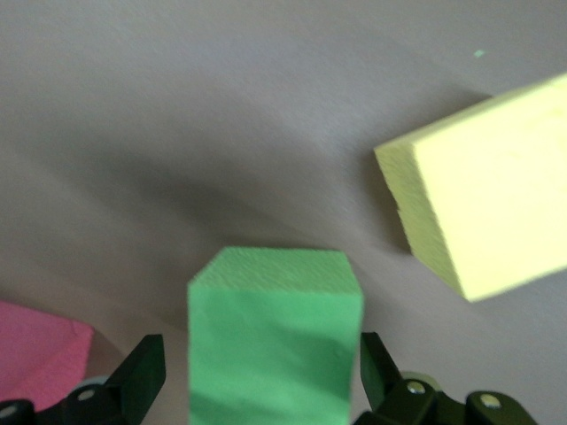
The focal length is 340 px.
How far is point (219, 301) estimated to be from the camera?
0.111m

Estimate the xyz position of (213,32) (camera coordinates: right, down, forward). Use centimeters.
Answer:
(-3.3, -8.4, 15.8)

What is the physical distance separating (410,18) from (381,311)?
140 mm

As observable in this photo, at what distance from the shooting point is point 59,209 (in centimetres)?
17.4

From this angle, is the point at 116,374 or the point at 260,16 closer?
the point at 116,374

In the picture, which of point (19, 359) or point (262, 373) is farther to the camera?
point (19, 359)

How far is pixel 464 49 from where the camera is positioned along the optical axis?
0.506ft

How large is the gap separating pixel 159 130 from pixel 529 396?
0.762 feet

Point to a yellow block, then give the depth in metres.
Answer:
(483, 199), 0.106 metres

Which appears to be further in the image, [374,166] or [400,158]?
[374,166]

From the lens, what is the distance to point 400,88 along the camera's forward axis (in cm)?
15.8

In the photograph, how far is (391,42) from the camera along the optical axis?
15.5 cm

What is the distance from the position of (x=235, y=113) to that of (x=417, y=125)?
0.086m

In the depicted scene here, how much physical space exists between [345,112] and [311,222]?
0.179 feet

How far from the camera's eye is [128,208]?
172 mm

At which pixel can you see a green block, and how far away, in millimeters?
[275, 345], 112 millimeters

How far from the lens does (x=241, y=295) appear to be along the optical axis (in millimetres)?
111

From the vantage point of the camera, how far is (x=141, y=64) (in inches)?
6.35

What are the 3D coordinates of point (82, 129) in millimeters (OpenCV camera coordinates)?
(-100, -41, 167)
